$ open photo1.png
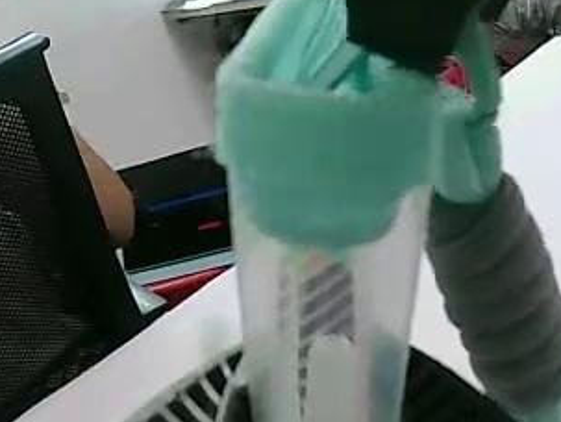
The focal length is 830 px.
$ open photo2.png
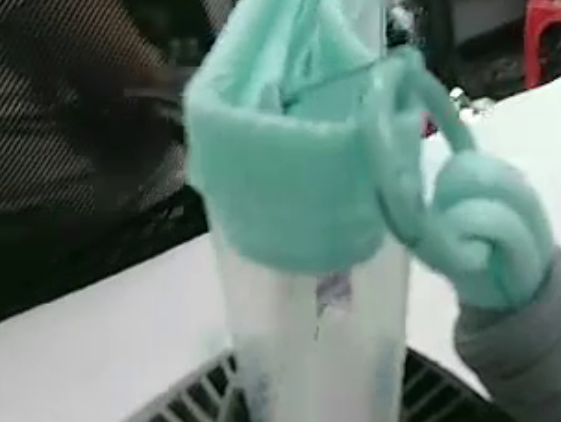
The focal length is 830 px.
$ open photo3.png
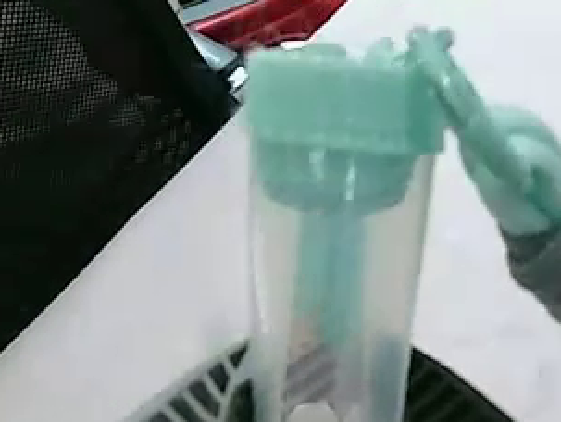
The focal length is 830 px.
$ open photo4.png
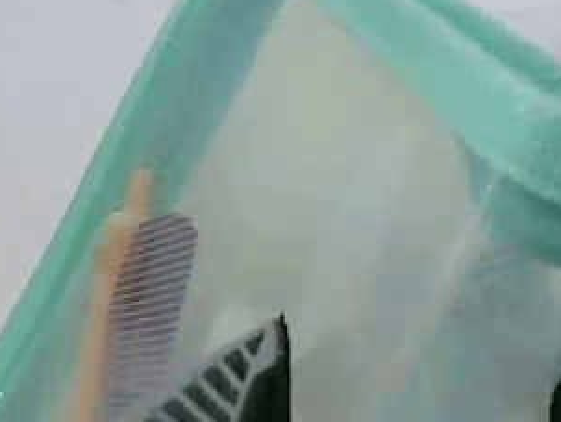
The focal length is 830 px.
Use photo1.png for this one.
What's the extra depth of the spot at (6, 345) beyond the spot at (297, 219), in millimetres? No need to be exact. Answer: It's 614 mm deeper.
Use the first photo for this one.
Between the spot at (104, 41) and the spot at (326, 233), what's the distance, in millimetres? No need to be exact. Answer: The distance is about 2717 mm.
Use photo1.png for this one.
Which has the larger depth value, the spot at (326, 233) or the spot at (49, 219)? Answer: The spot at (49, 219), by depth.
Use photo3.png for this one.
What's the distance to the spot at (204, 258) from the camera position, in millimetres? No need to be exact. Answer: Roughly 364 mm from the viewpoint.
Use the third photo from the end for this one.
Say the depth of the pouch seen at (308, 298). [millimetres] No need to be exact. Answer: 96 mm.
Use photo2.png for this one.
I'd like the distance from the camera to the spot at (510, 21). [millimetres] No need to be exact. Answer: Depth: 2415 mm.
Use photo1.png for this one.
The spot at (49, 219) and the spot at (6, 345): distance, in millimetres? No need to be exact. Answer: Just about 107 mm.
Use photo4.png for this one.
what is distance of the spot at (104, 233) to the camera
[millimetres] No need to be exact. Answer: The spot at (104, 233) sits about 200 mm away.
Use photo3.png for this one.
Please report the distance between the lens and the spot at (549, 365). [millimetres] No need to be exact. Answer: Maybe 252 mm.
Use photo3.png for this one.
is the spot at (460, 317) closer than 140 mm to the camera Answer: No.
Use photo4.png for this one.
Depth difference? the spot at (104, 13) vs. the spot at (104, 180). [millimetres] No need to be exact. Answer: Estimated 81 mm.
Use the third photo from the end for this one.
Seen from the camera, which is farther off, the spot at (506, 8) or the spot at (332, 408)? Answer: The spot at (506, 8) is the farther one.
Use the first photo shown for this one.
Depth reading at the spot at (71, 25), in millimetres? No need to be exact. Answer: Roughly 2638 mm.
